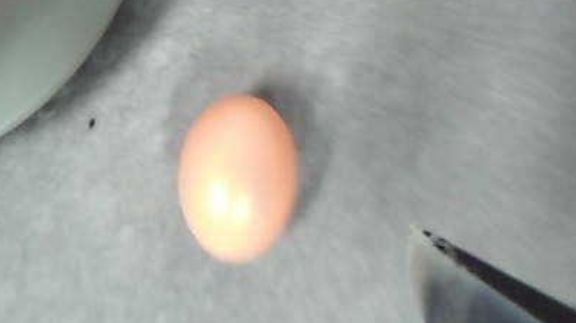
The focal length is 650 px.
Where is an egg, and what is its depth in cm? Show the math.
Position in the image: (236, 175)
Edges: (238, 94), (238, 262)
Size in pixels = 262 - 94 = 168 px
Physical size: about 6.0 cm
Depth = focal length * physical size / size in pixels = 650 * 6.0 / 168 = 23.2 cm
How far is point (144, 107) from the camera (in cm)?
27.3
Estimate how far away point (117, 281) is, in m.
0.26
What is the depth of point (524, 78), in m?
0.24
